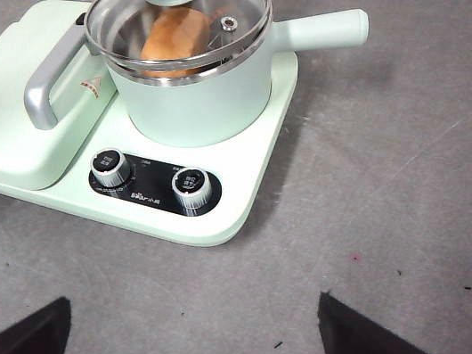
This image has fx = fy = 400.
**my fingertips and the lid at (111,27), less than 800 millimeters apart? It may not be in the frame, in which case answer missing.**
yes

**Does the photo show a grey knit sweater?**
no

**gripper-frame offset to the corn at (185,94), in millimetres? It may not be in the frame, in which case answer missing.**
missing

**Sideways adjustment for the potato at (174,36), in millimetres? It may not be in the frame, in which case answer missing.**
About 18 millimeters to the left.

